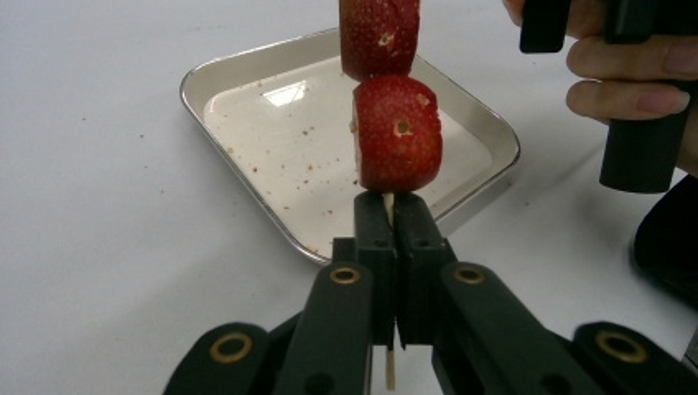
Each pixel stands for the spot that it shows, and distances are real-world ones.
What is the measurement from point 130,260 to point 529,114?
259 millimetres

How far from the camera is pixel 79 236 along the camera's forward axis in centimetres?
14.9

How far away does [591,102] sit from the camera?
0.138 meters

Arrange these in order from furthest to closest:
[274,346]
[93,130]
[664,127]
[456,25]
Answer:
[456,25] > [93,130] > [664,127] > [274,346]

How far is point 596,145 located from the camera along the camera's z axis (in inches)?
9.66

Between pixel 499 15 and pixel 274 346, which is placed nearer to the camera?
pixel 274 346

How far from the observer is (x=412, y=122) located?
85 mm

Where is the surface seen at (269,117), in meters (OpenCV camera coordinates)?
(-0.046, -0.046, 0.205)

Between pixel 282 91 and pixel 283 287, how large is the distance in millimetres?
127

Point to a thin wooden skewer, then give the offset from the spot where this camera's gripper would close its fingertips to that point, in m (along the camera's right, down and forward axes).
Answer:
[390,372], offset (0.001, 0.037, -0.024)

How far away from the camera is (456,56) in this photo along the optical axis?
0.950ft

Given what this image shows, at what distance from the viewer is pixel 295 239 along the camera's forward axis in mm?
142

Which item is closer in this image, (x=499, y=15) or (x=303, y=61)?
(x=303, y=61)

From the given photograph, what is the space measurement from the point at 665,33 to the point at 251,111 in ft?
0.604

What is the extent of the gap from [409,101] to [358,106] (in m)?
0.012

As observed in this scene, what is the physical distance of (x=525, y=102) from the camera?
0.868 feet

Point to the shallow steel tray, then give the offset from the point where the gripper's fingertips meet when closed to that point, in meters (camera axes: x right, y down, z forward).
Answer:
[239, 69], offset (-0.075, -0.084, 0.100)

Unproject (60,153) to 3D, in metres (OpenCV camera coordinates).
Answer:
(-0.140, -0.021, 0.171)

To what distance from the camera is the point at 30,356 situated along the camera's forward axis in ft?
0.396
